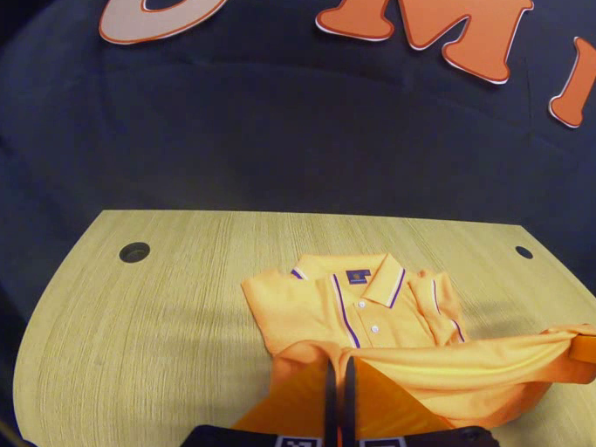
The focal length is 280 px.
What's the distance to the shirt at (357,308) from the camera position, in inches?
About 13.9in.
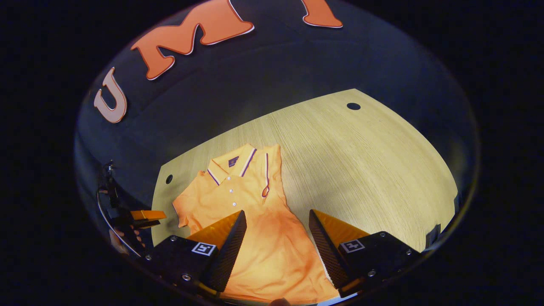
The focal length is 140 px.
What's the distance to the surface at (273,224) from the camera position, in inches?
About 9.8in.
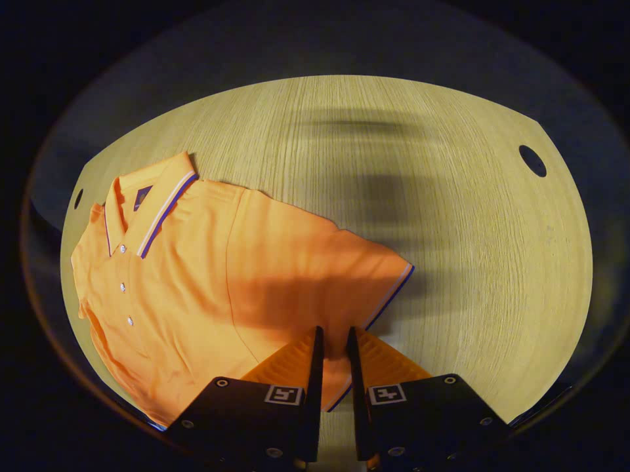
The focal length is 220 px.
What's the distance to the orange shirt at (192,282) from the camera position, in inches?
About 5.7in.
